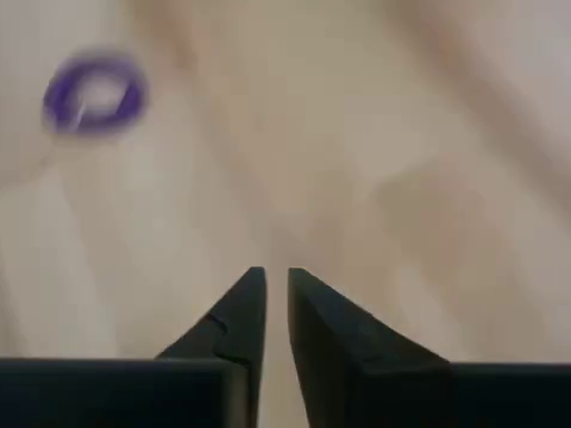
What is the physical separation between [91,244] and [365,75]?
0.555 feet

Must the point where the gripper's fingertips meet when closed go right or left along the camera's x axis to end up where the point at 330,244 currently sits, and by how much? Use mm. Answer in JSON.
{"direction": "right", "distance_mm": 22}

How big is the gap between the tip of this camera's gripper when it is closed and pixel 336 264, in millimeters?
77

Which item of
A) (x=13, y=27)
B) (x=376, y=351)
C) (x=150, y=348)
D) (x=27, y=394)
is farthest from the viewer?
(x=13, y=27)

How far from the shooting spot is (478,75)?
0.711 ft

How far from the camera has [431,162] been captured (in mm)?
200

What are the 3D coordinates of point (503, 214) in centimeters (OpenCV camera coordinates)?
(10.3, 0.0, 19.3)

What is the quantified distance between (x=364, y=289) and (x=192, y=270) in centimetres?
8.0

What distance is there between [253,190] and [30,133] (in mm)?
129

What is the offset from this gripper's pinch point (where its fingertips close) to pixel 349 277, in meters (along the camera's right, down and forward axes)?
(0.030, 0.010, 0.072)

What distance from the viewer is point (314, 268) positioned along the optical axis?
0.597 feet

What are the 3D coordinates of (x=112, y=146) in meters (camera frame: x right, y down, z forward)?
(-0.092, -0.036, 0.197)

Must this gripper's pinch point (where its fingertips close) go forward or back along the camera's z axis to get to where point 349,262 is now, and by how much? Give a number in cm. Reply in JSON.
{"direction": "forward", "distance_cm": 7.4}

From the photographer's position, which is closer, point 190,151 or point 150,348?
point 150,348

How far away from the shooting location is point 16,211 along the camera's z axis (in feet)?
0.60

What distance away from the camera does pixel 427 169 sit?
0.653ft

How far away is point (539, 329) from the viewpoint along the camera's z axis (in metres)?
0.18

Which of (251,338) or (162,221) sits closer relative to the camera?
(251,338)

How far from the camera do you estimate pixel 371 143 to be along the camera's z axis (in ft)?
0.66

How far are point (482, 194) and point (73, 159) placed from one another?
0.21m

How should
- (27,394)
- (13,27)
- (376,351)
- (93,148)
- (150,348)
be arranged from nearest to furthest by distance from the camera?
(27,394)
(376,351)
(150,348)
(93,148)
(13,27)

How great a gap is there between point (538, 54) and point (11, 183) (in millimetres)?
291

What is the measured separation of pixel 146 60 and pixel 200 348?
20.0 cm

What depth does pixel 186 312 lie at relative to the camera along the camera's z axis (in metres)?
0.17

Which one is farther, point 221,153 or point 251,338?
point 221,153

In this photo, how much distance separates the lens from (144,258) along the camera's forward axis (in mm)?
180

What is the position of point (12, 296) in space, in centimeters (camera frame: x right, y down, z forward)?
(-13.2, 4.0, 17.2)
